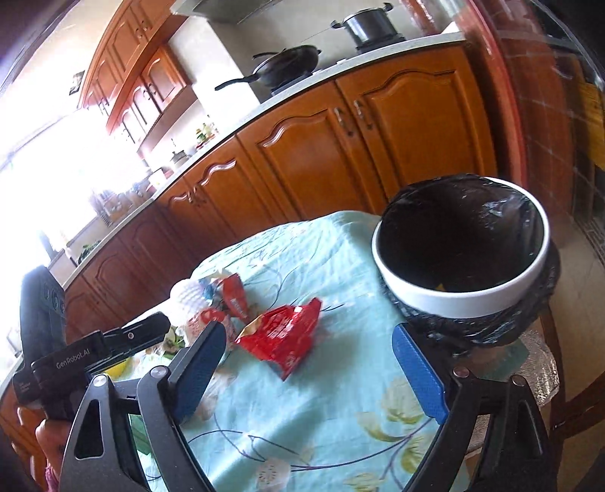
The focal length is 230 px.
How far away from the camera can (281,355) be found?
0.19 meters

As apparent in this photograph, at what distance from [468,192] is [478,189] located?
0.01 meters

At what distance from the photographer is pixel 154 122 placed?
3.826 ft

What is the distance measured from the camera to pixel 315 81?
0.58 metres

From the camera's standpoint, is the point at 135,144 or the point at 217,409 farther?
the point at 135,144

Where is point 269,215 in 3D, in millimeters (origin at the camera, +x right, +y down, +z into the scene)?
(-177, -209, 1073)

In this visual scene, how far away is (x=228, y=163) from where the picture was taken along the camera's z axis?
934mm

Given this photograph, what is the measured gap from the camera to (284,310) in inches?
9.20

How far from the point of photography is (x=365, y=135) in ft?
2.25

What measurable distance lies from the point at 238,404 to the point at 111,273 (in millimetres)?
1402

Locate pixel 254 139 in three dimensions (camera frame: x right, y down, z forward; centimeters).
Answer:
(-20.9, -47.7, 81.9)

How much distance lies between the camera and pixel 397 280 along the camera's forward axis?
0.19 metres

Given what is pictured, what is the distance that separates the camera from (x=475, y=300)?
0.14 m

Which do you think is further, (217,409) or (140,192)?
(140,192)

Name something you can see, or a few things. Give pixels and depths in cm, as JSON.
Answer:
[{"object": "black liner", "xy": [460, 255], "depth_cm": 28.7}, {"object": "red wrapper", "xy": [283, 332], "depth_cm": 21.2}]

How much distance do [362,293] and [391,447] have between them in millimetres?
155

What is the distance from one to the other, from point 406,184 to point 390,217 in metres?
0.59

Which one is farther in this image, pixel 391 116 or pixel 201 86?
pixel 201 86
